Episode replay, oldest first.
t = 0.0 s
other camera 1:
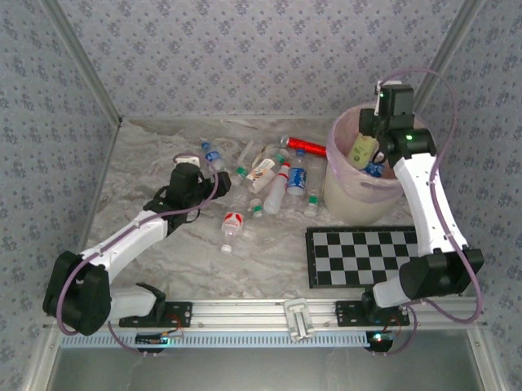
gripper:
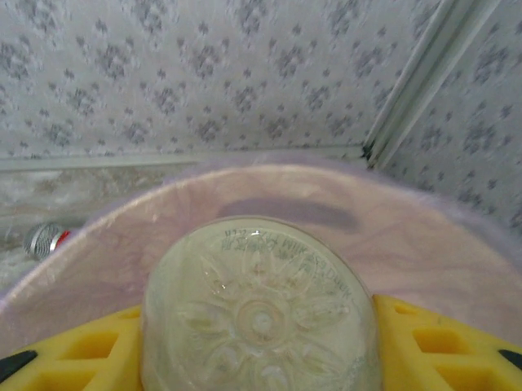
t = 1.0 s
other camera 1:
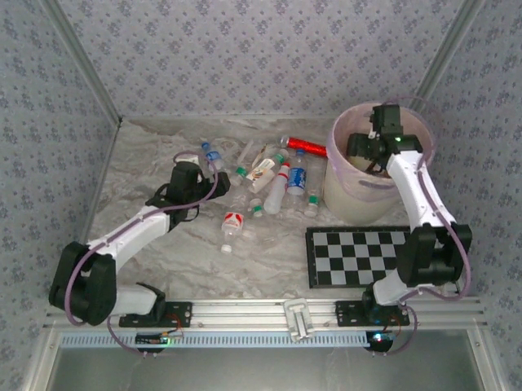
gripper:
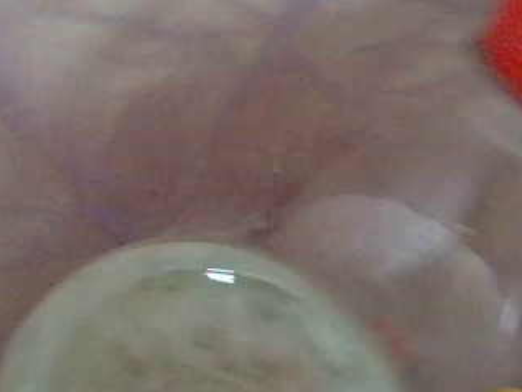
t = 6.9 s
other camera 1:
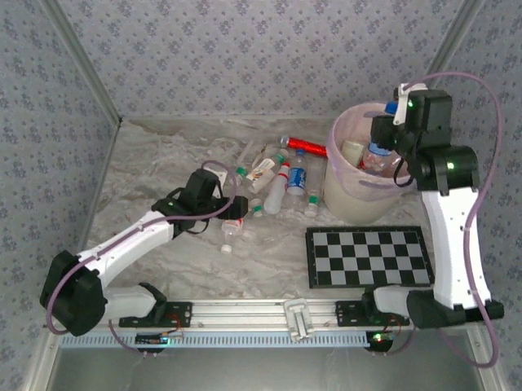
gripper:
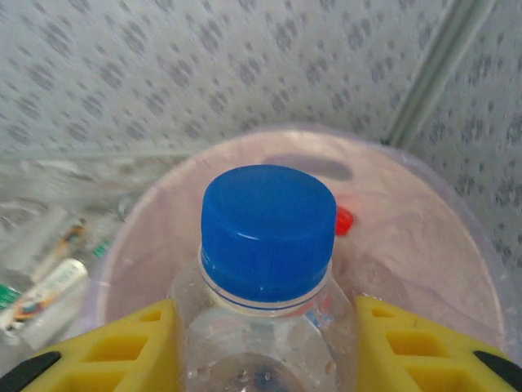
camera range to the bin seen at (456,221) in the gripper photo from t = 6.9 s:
24.4 centimetres
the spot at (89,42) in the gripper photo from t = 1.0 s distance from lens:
11.9 centimetres
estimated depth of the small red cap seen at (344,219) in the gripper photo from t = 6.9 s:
33.2 centimetres
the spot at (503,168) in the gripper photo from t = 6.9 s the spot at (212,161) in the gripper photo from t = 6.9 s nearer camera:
the spot at (212,161) in the gripper photo from t = 6.9 s
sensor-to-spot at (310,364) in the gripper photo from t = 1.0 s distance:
7.7 centimetres
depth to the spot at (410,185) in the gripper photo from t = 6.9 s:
27.1 centimetres
